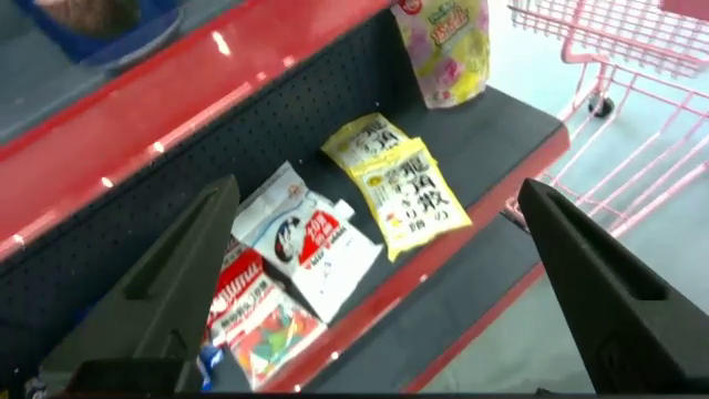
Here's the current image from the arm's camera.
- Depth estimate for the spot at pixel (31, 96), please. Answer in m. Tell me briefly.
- From where the picture was taken, the spot at pixel (31, 96) is about 0.188 m away.
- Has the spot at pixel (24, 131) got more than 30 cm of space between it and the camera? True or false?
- false
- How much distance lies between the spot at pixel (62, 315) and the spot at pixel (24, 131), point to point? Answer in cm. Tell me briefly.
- Between the spot at pixel (62, 315) and the spot at pixel (24, 131), the distance is 55.4 cm.
